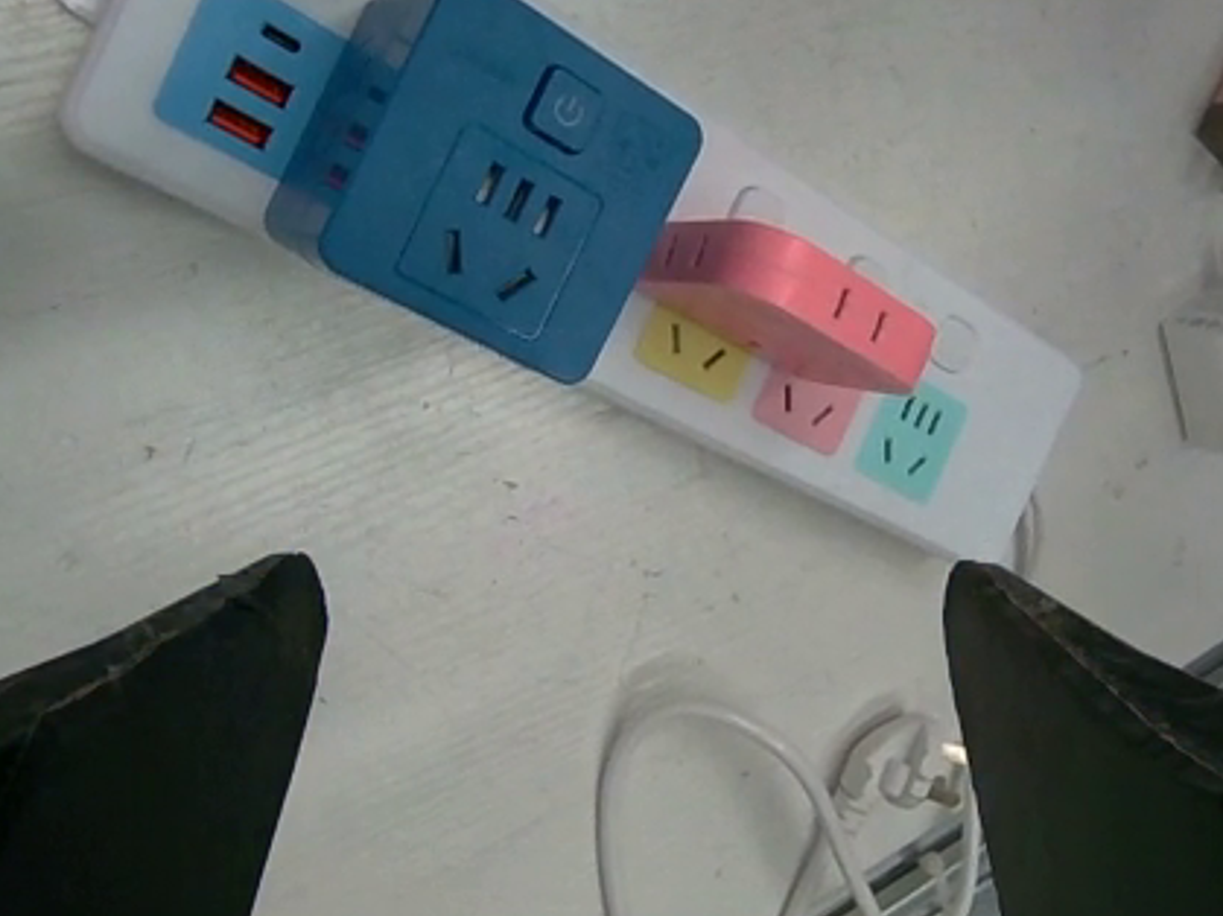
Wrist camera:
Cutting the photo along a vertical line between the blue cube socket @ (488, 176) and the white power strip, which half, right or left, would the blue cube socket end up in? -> left
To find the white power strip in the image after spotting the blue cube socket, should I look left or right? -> right
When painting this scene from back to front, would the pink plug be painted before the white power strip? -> no
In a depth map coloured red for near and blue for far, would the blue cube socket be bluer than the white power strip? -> no
